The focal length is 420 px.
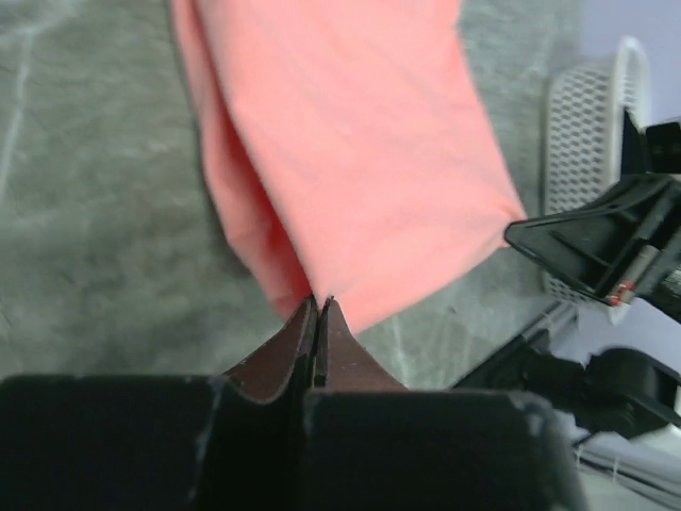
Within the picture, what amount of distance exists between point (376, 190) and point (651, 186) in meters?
0.22

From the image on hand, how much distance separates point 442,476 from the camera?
0.03 metres

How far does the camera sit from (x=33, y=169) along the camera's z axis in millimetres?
142

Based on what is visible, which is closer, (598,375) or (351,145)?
(351,145)

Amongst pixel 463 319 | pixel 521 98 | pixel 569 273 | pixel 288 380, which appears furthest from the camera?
pixel 521 98

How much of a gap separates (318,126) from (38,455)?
19.9 centimetres

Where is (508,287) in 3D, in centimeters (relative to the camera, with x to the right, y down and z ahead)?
(19.6, 3.5, 48.2)

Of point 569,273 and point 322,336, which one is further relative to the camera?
point 569,273

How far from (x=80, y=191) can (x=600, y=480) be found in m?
0.89

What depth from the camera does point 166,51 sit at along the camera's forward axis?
17.2 centimetres

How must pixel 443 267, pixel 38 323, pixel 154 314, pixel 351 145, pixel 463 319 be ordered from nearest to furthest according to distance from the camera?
pixel 38 323 → pixel 154 314 → pixel 351 145 → pixel 443 267 → pixel 463 319

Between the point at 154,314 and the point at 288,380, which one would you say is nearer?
the point at 288,380

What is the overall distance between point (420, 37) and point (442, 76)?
32 mm

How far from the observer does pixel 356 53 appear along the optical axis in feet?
0.80

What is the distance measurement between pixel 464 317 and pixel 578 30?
0.53 meters

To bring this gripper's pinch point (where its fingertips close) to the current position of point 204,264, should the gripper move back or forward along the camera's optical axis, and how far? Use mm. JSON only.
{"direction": "forward", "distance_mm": 44}

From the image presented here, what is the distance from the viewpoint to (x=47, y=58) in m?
0.14

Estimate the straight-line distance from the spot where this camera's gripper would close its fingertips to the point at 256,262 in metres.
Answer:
0.05

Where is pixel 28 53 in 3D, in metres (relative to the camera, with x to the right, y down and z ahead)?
(-0.104, -0.069, 0.139)

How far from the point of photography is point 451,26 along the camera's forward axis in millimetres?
324

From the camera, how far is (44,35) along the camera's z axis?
5.57 inches

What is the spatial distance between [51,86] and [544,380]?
0.52m

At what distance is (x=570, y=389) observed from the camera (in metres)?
0.46

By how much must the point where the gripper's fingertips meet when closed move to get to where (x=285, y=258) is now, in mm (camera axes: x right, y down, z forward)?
(-17, -18, 28)

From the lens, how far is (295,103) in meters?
0.20

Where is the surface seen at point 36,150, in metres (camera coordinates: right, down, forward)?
(-0.104, -0.037, 0.142)

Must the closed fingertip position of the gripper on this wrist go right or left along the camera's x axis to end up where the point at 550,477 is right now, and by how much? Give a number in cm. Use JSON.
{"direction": "right", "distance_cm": 2.1}
